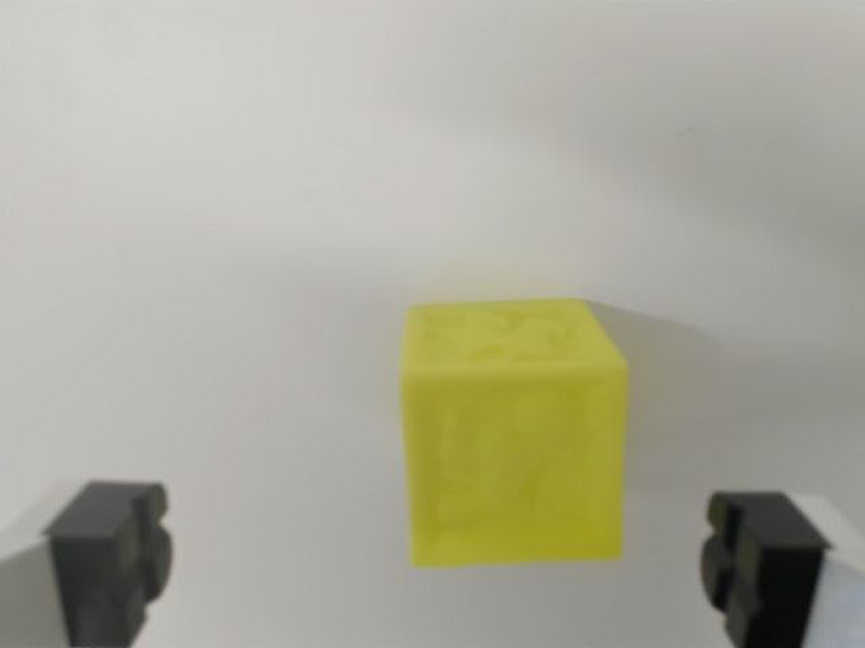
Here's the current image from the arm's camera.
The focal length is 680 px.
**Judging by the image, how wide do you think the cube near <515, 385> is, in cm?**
Roughly 5.6 centimetres

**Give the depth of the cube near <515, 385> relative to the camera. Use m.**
Roughly 0.167 metres

